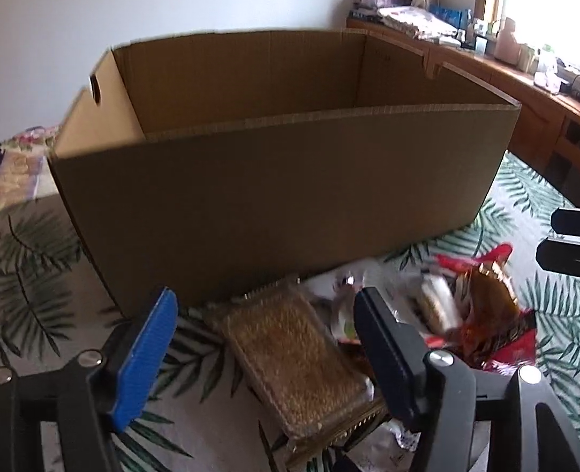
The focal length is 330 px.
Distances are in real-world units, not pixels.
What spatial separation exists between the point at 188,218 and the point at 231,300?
7.9 cm

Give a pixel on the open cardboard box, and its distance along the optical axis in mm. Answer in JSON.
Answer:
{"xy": [286, 205], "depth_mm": 166}

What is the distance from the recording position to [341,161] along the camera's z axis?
0.521 ft

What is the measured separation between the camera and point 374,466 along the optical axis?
131 mm

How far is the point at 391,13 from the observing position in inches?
56.97

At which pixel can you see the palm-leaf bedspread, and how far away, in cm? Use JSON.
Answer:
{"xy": [18, 280], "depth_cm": 19.5}

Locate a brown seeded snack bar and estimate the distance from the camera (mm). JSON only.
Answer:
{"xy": [296, 366], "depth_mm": 161}

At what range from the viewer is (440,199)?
22.3 cm

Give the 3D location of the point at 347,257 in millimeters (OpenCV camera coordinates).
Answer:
(40, 15, 226)

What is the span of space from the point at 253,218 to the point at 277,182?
0.076 feet

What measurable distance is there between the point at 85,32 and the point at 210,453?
1.947 metres

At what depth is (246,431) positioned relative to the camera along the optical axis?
0.149 metres

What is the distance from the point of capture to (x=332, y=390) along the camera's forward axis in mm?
152

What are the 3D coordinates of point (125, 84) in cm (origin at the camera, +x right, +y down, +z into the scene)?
(-16.9, -15.4, 28.2)

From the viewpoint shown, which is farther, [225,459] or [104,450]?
[225,459]

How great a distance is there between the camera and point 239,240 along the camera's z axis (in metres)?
0.172

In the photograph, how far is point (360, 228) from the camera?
20.7cm

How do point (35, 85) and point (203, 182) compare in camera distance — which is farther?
point (35, 85)

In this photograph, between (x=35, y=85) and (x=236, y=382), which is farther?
(x=35, y=85)
